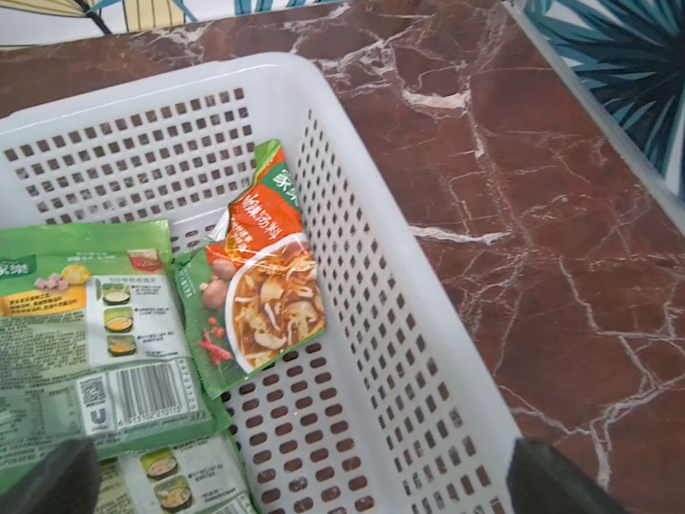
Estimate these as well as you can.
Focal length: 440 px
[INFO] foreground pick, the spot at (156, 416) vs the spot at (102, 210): spot at (156, 416)
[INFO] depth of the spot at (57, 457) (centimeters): 8.5
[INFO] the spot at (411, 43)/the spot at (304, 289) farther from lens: spot at (411, 43)
